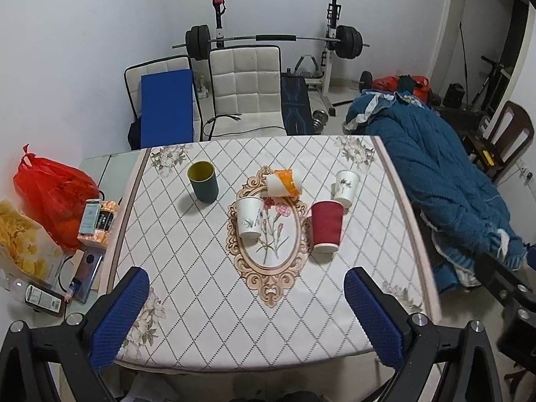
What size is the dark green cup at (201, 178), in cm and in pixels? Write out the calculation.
Real size ≈ 11.8 cm
Opposite edges: (198, 161), (207, 203)
Size in pixels = sqrt((207 - 198)^2 + (203 - 161)^2) = 43 px
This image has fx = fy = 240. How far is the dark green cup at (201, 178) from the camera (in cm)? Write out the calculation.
Distance = focal length * real size / size in pixels = 240 * 11.8 / 43 = 65.9 cm
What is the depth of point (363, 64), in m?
2.102
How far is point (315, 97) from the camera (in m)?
2.222
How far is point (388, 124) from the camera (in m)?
1.464
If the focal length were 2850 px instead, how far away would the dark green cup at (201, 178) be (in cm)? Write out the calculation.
Distance = focal length * real size / size in pixels = 2850 * 11.8 / 43 = 782.1 cm
